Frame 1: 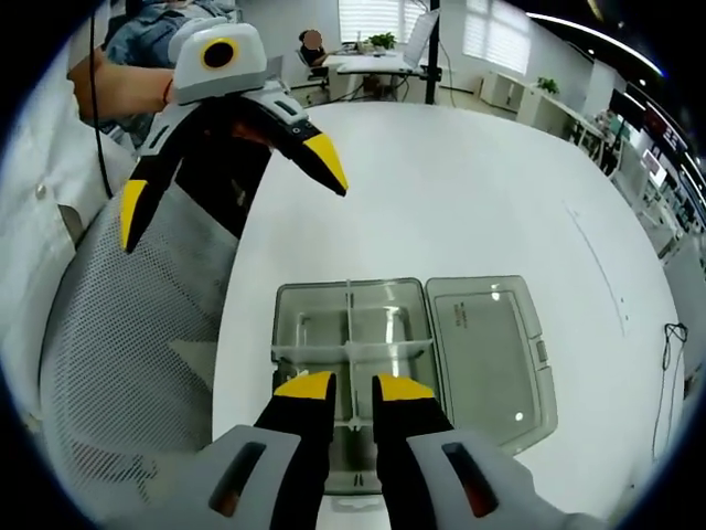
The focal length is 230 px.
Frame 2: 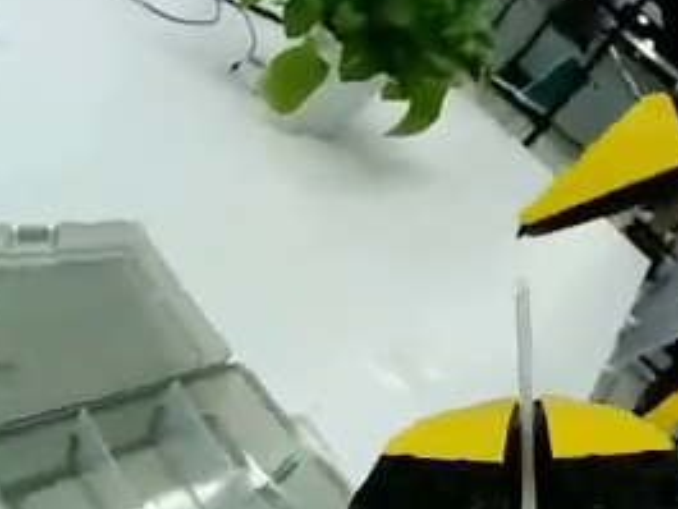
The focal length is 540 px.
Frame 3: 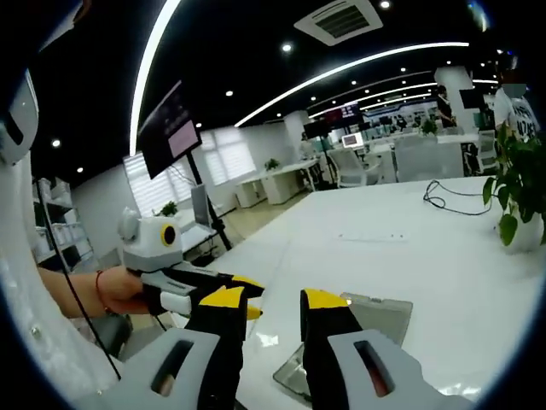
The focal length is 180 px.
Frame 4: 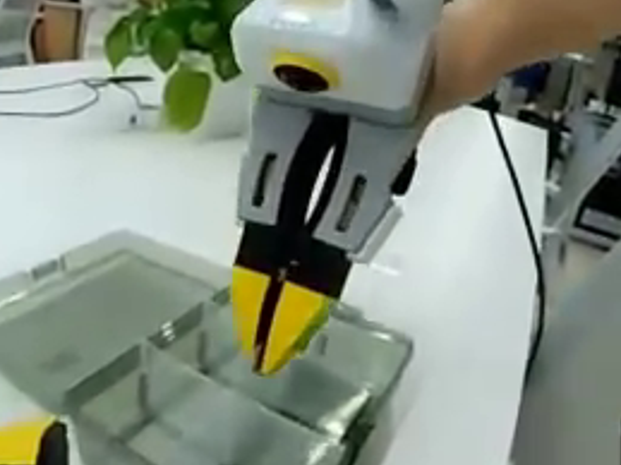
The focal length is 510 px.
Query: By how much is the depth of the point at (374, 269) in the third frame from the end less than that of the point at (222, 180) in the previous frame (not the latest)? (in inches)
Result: 179.7 inches
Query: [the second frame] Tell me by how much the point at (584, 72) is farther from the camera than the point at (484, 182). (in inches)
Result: 28.4 inches
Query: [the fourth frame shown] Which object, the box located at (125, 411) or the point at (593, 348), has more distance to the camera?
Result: the point at (593, 348)
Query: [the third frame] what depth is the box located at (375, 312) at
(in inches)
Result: 10.3 inches
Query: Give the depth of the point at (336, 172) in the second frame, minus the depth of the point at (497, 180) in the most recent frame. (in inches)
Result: -7.2 inches
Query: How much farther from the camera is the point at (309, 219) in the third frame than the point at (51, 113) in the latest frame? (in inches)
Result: 5.8 inches
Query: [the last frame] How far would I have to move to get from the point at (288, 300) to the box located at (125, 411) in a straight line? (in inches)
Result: 4.1 inches
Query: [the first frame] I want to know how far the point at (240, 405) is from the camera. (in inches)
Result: 6.5 inches
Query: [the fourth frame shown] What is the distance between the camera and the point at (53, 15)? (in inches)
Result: 143.2 inches
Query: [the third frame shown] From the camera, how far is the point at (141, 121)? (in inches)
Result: 100.6 inches
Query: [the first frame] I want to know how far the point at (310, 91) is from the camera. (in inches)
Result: 118.7 inches
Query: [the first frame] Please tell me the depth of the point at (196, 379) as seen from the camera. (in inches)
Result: 7.3 inches
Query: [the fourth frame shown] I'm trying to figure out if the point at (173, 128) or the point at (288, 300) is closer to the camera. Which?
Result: the point at (288, 300)
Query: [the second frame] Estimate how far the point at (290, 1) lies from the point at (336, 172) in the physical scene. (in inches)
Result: 8.5 inches
